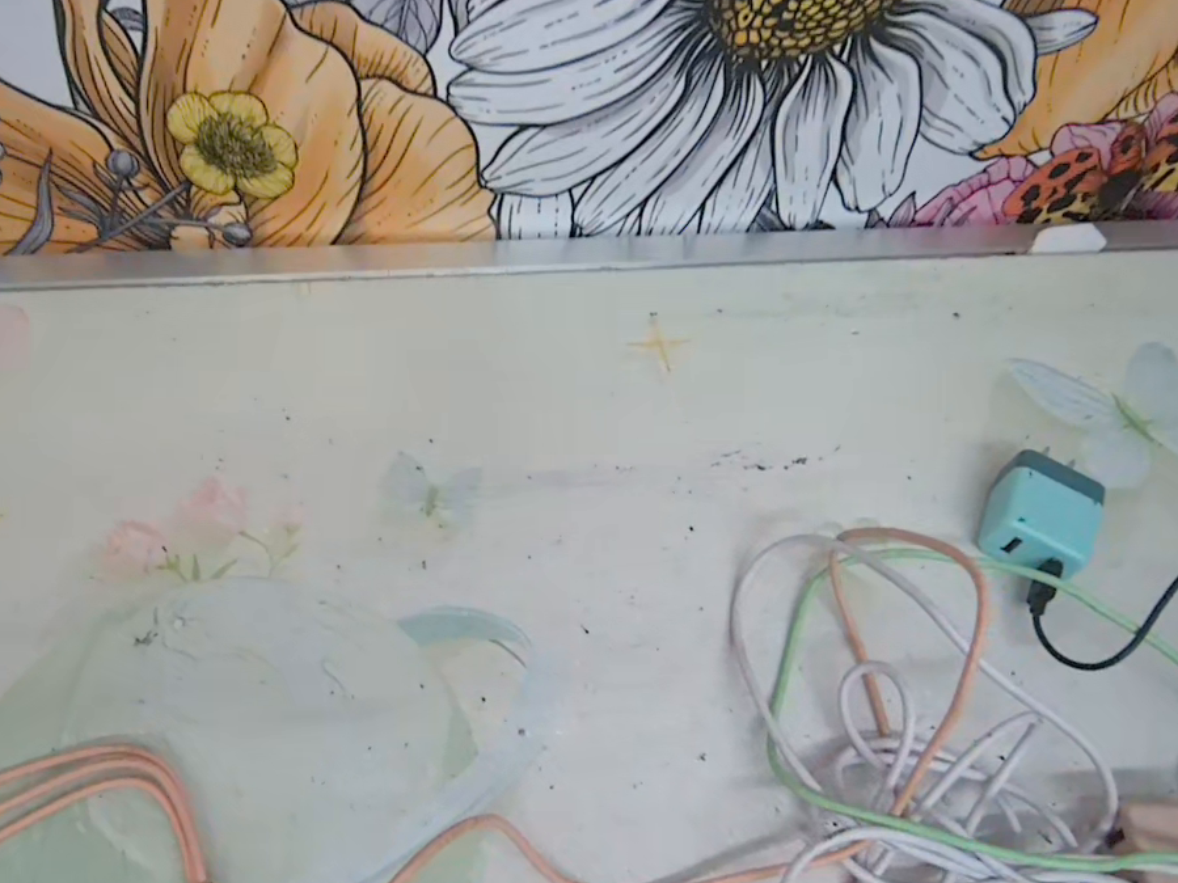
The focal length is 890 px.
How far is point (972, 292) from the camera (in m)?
0.500
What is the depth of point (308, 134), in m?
0.441
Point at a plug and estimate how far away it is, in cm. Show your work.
Position in the image: (1045, 501)
Edges: (1026, 563), (1061, 464)
Span in the image = sqrt((1061 - 1026)**2 + (563 - 464)**2) = 105 px
Physical span ~ 4.7 cm
Distance = focal length * physical span / span in the image = 890 * 4.7 / 105 = 39.8 cm
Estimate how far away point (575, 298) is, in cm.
46.9
